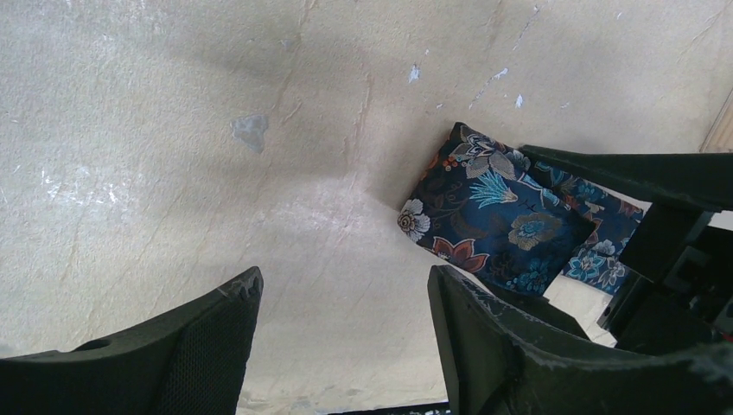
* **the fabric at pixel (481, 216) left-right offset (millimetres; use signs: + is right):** 61
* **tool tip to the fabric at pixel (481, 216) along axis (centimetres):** 4
